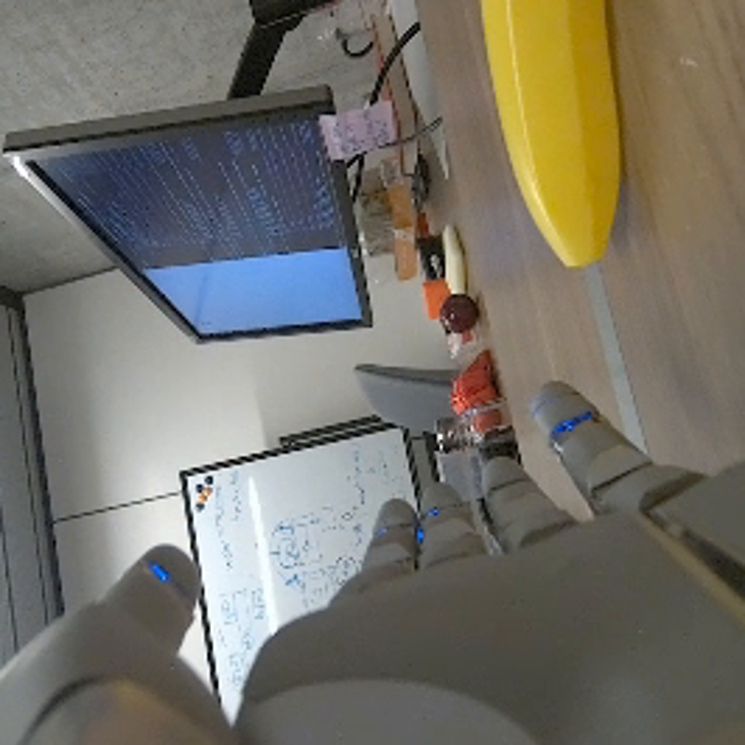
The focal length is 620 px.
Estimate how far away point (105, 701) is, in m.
0.06
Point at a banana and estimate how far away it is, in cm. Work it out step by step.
Pixel: (550, 46)
Edges: (490, 71), (613, 65)
Apparent size = sqrt((613 - 490)^2 + (71 - 65)^2) = 123 px
True size: about 3.7 cm
Depth = focal length * true size / apparent size = 620 * 3.7 / 123 = 18.7 cm
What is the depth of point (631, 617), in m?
0.06
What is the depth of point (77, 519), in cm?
234.6
